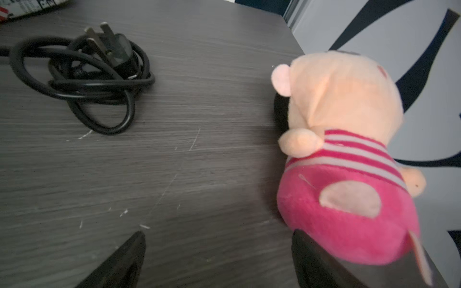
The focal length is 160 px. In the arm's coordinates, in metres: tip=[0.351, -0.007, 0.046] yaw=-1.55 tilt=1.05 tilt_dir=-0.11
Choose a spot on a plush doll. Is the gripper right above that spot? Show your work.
Plush doll: at (348, 150)
Spot straight below the gripper: (213, 241)
Gap right in the image ~ 0.085 m
Gap up in the image ~ 0.050 m
Image right, in the arm's axes = (cos(yaw), sin(yaw)) = (cos(-1.55), sin(-1.55)) = (0.021, -1.000)
Image up, in the arm's axes = (-sin(yaw), cos(yaw)) = (1.000, 0.021)
Move = gap right * image right + gap up * image up = 0.085 * (0.021, -1.000) + 0.050 * (1.000, 0.021) = (0.052, -0.084) m
Target = tip + move = (0.351, -0.007) + (0.052, -0.084) = (0.403, -0.091) m
Length of the move = sqrt(0.052**2 + (-0.084)**2) = 0.099 m
Lined up (within 0.02 m)? 0.099 >= 0.02, so no
